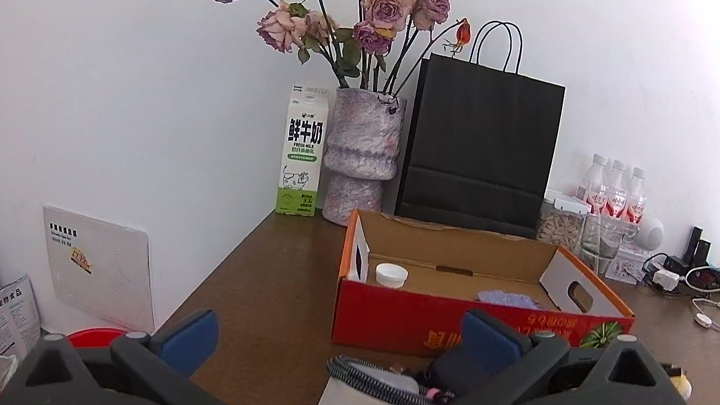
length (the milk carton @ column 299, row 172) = 22 cm
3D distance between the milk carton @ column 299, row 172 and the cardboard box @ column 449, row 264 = 30 cm
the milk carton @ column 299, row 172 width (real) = 7 cm
